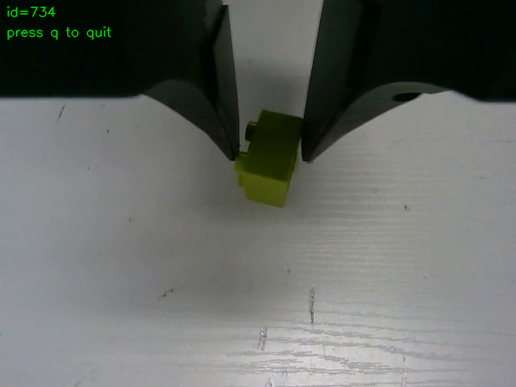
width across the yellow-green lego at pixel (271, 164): 2.1 centimetres.
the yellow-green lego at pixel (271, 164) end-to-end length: 4.2 centimetres.
